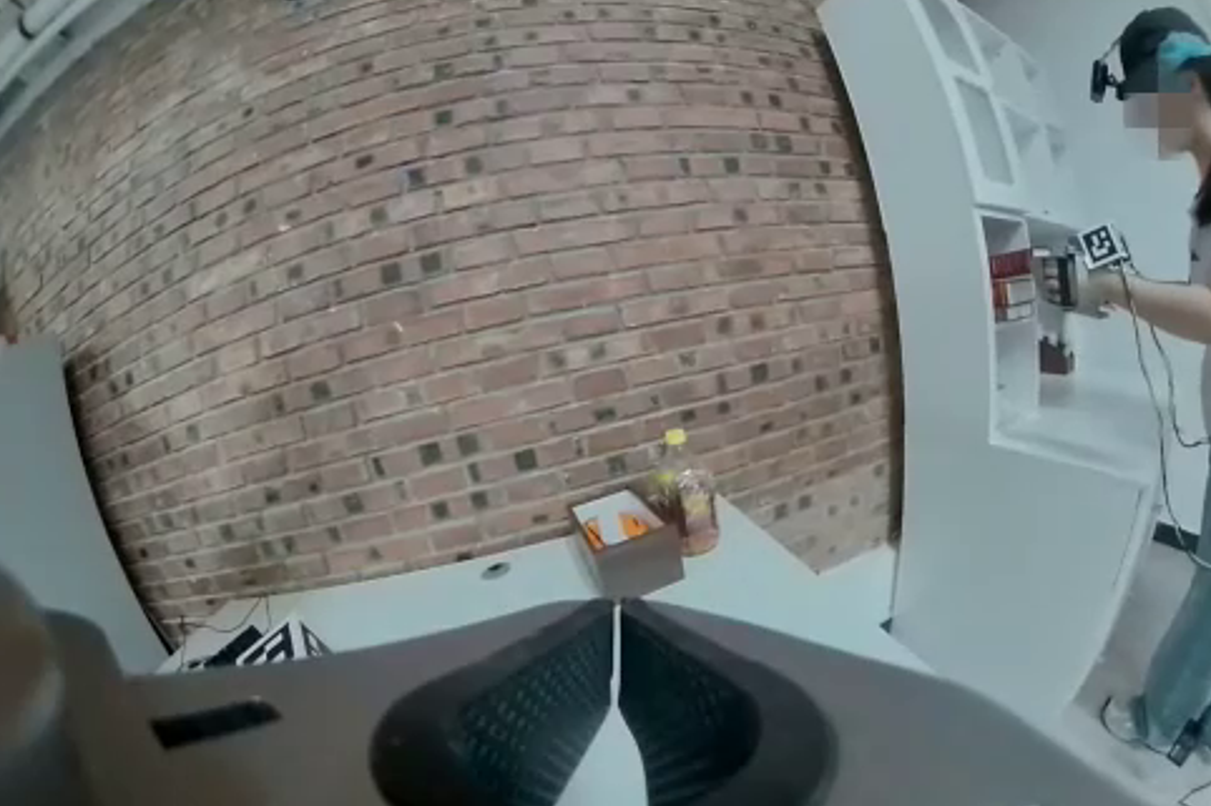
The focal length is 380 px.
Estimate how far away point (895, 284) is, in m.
0.802
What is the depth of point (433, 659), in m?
0.066
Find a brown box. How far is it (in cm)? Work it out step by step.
Position in the image: (641, 566)
Opposite edges: (589, 557), (677, 528)
Apparent size = √((677 − 589)² + (557 − 528)²) = 93 px
True size ≈ 12.9 cm
Depth = focal length × true size / apparent size = 380 × 12.9 / 93 = 52.7 cm
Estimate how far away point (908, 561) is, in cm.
93.6
